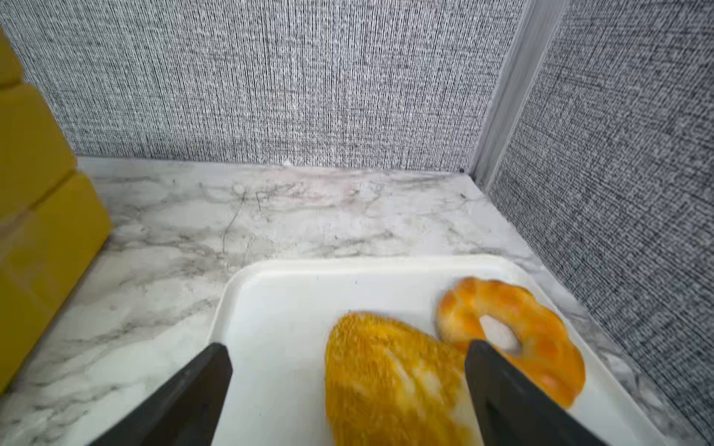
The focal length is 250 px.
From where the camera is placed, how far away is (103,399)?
17.1 centimetres

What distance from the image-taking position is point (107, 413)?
0.542 ft

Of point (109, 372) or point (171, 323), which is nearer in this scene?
point (109, 372)

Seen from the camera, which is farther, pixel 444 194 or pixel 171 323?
pixel 444 194

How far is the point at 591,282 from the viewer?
307 mm

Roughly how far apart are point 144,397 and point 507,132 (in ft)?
1.821

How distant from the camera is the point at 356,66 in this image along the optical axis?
394mm

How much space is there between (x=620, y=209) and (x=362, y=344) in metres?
0.338

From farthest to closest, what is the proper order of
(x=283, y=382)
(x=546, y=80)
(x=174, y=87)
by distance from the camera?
(x=174, y=87) > (x=546, y=80) > (x=283, y=382)

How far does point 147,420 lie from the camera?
63 mm

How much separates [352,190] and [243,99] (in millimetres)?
232

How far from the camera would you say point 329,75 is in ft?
1.314

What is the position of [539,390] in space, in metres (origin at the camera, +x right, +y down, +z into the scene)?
(0.053, 0.045, 0.069)

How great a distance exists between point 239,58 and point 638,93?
1.666 ft

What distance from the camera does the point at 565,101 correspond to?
1.137 ft

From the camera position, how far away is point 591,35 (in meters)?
0.317

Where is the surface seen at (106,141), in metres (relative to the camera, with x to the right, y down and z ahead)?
(-0.429, -0.124, 0.445)
